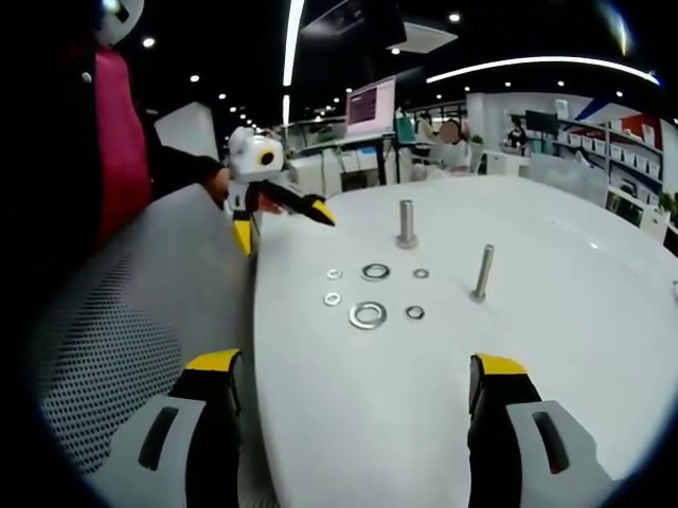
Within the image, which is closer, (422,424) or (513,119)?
(422,424)

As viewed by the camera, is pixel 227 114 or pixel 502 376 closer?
pixel 502 376

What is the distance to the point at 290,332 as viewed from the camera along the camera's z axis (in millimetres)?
204

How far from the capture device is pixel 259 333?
206mm

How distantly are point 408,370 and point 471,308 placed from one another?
97mm

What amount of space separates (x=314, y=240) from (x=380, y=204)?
21.9 cm

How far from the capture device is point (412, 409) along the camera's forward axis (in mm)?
124

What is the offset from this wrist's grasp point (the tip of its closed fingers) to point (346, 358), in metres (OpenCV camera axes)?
(-0.003, 0.019, 0.047)

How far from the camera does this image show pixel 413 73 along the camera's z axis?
146.6 centimetres

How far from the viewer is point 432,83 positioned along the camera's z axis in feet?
12.71

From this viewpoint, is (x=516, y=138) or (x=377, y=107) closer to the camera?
(x=377, y=107)

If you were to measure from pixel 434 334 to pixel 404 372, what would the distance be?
47mm

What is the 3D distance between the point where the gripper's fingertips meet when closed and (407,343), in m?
0.07

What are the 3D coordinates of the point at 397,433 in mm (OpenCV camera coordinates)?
(33, 112, 110)

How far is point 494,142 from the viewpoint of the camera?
3666mm

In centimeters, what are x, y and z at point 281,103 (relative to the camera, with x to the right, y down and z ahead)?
(-142.3, -342.6, 391.3)

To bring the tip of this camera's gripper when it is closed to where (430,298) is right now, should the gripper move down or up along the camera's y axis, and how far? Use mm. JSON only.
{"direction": "up", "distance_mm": 20}

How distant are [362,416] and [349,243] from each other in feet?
0.88

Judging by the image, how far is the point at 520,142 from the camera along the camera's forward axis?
3.08m

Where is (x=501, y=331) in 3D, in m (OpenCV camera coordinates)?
(0.143, 0.067, 0.163)

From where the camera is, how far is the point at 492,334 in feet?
0.54

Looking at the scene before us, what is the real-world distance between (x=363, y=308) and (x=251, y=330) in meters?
0.14

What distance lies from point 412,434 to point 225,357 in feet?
0.44

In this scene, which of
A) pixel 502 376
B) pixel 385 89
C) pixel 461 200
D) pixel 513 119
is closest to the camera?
pixel 502 376

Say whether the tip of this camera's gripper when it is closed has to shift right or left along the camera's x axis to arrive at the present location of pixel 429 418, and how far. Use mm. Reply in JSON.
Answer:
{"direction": "right", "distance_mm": 51}

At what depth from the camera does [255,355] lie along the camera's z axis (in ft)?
0.60

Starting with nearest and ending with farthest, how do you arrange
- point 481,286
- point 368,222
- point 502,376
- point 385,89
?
point 502,376 → point 481,286 → point 368,222 → point 385,89
